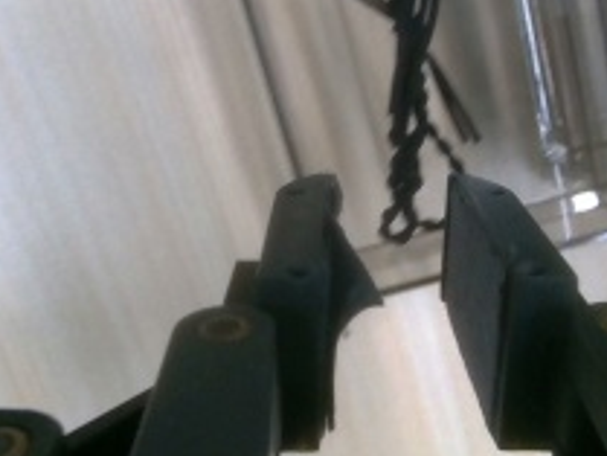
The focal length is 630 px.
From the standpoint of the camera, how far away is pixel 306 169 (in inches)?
7.23

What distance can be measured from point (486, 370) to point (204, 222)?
119 mm

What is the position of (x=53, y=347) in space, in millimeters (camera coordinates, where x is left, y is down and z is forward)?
(75, 36, 197)

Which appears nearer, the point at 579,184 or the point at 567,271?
the point at 567,271

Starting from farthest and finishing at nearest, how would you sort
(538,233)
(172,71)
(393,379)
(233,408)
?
1. (393,379)
2. (172,71)
3. (538,233)
4. (233,408)

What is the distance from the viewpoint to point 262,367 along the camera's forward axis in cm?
6.5

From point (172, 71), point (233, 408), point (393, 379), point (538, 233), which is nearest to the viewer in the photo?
point (233, 408)

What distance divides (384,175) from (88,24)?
9.2 cm

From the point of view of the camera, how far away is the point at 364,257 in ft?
0.632

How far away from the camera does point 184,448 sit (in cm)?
5.6

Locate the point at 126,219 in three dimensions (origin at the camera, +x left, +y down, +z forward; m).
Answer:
(0.051, -0.003, 0.185)

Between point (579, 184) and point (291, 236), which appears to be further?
point (579, 184)

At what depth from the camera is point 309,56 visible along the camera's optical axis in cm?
17.4

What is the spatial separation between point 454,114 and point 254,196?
6.3 centimetres

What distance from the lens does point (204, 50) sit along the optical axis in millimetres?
172

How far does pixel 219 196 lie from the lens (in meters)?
0.184

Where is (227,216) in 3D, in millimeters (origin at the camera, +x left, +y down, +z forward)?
(22, -4, 186)

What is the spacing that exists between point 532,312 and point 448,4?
121 mm

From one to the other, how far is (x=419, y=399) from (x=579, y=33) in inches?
4.86

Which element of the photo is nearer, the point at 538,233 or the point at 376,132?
the point at 538,233

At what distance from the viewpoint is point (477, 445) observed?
0.215 metres

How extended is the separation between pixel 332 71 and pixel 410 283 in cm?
6.9

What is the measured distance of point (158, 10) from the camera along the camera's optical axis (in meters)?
0.168
